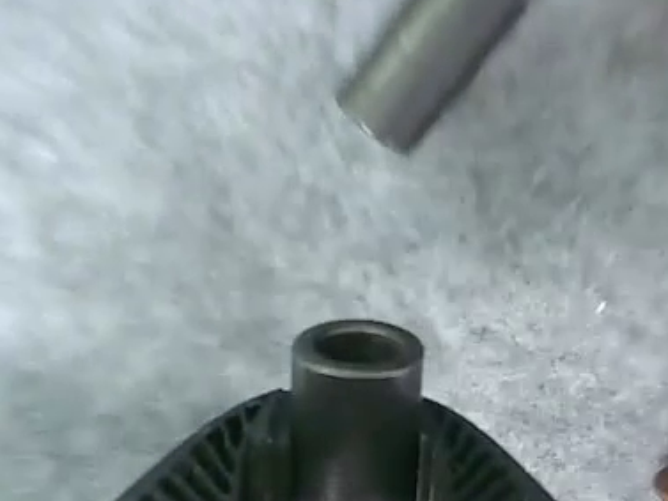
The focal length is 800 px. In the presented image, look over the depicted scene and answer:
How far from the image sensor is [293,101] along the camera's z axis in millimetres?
159

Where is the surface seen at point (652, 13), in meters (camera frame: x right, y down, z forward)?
(0.059, -0.044, 0.145)

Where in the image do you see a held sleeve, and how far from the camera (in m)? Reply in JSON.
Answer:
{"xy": [357, 377], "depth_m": 0.108}

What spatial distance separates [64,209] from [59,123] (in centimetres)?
1.8

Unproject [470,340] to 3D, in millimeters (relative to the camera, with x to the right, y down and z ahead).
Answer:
(30, 20, 171)

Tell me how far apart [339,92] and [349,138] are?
0.049 ft

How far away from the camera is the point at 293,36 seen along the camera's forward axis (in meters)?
0.155

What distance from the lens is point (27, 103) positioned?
0.166 metres

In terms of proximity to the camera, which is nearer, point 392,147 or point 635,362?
point 392,147

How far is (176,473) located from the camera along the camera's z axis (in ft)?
0.345

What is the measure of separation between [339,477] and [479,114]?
7.8 centimetres

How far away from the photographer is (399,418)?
0.369ft

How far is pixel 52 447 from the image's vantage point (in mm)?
192

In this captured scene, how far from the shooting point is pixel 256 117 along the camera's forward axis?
16.1 cm

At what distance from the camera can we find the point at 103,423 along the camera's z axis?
18.8 cm

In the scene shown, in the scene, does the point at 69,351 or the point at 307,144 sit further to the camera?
the point at 69,351

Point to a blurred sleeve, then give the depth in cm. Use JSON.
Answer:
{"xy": [440, 32], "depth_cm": 13.7}

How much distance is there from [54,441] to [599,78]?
14.5 cm
